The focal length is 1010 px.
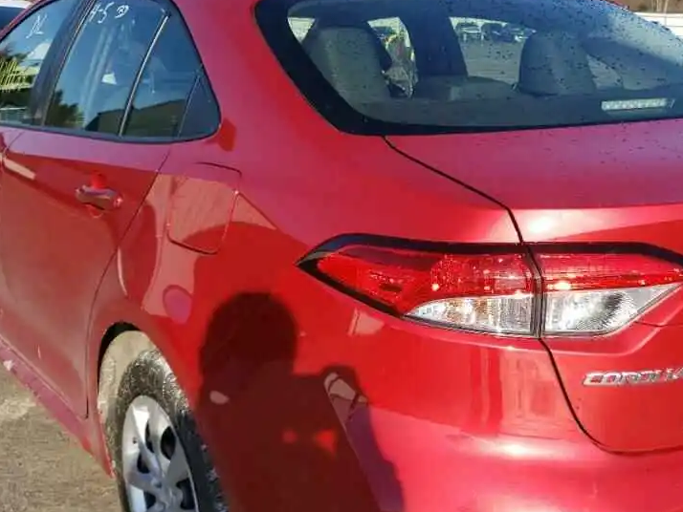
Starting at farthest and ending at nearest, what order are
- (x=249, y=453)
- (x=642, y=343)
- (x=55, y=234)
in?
(x=55, y=234) > (x=249, y=453) > (x=642, y=343)

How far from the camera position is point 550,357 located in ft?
5.70

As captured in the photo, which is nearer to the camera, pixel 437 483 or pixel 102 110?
pixel 437 483

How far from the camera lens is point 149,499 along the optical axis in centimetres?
269

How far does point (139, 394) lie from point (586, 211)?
1.32m

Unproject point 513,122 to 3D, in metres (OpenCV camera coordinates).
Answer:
(0.37, -0.29, 2.17)

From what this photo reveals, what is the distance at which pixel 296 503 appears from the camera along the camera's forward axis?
2013mm

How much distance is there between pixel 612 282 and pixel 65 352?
1868 millimetres

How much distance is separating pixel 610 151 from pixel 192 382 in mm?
1043

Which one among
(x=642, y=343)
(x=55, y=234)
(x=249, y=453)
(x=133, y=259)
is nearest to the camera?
(x=642, y=343)

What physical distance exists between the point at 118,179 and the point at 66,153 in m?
0.41

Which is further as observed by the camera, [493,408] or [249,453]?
[249,453]

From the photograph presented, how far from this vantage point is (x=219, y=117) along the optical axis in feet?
7.81

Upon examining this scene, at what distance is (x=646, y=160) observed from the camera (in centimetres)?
194

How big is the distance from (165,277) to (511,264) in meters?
0.96

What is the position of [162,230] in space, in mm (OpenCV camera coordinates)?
(-417, -58, 2433)

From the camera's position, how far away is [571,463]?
69.3 inches

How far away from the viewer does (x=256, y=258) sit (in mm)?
2083

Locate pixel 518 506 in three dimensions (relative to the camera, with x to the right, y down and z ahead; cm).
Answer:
(31, 44, 175)

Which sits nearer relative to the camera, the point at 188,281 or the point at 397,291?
the point at 397,291

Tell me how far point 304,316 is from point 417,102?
24.3 inches

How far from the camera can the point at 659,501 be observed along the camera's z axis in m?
1.77

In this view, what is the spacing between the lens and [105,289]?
2688 mm
